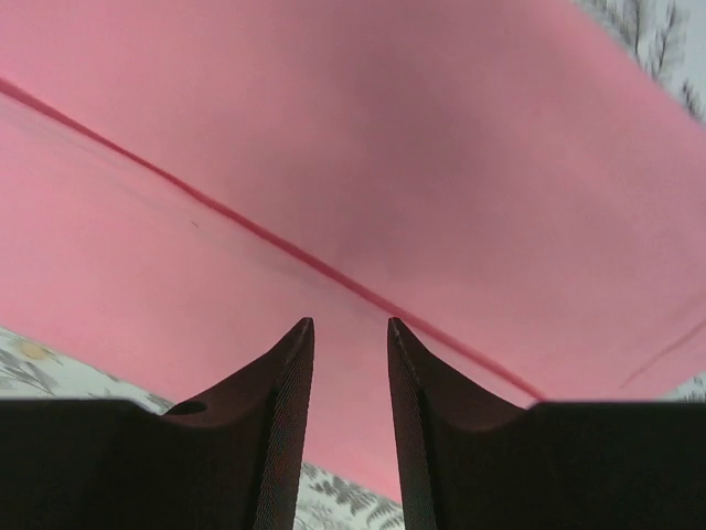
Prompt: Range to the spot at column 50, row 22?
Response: 12.9 centimeters

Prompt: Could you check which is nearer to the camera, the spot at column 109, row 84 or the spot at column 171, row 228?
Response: the spot at column 109, row 84

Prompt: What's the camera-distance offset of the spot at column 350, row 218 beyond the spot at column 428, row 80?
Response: 2.7 centimeters

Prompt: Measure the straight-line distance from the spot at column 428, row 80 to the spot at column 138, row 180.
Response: 10.7 centimeters

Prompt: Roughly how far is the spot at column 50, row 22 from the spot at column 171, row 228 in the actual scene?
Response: 7.2 centimeters

